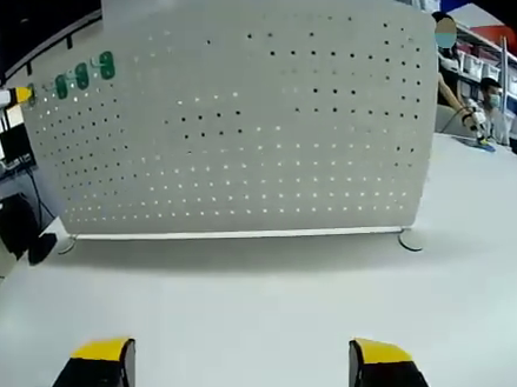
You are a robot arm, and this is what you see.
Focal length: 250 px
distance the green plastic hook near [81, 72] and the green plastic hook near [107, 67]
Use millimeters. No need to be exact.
Estimated: 53 mm.

